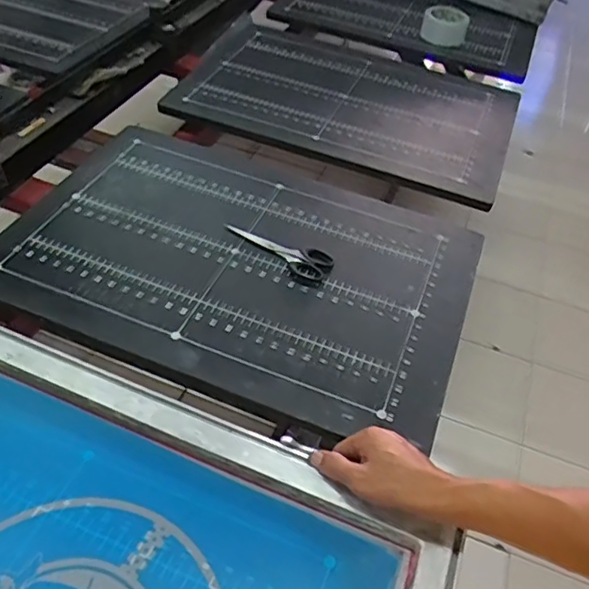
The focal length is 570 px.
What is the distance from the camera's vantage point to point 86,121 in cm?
105.6

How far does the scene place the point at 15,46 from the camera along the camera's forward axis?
114.2 centimetres

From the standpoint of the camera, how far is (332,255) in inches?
30.62

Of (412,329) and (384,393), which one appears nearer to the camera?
(384,393)

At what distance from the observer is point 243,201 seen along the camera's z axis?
0.862 m

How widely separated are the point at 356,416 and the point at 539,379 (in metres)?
1.368

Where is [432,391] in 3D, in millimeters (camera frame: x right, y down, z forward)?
(157, 110, 652)

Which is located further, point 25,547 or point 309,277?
point 309,277

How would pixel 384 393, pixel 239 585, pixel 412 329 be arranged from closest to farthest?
pixel 239 585
pixel 384 393
pixel 412 329

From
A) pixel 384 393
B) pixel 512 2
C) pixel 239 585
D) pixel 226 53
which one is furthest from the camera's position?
pixel 512 2

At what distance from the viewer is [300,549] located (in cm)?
51.4

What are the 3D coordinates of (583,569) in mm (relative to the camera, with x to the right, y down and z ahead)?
(220, 210, 436)

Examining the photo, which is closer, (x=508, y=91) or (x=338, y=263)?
(x=338, y=263)

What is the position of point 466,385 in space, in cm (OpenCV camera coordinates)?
(53.9, 28.4, 179.7)

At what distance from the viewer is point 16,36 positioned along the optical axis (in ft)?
3.853

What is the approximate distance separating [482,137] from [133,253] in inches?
26.17

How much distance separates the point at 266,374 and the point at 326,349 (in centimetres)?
7.9

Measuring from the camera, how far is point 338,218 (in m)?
0.846

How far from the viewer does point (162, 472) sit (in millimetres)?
549

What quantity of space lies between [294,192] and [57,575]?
1.929 ft

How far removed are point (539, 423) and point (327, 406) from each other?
4.520ft

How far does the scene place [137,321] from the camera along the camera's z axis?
2.210 ft

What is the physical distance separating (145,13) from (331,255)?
788 mm
